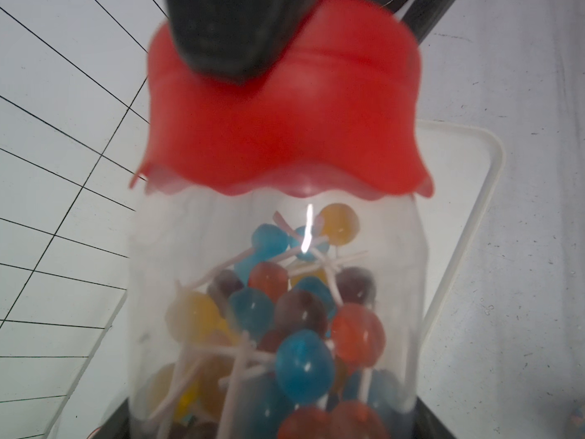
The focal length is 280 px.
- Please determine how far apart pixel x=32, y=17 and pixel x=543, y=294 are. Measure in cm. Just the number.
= 56.2
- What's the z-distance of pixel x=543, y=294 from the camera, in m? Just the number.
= 0.240
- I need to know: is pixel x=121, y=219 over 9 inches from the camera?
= Yes.
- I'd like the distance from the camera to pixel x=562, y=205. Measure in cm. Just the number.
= 25.5
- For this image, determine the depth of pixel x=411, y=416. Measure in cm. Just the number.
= 6.5
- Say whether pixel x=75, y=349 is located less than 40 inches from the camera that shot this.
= Yes.
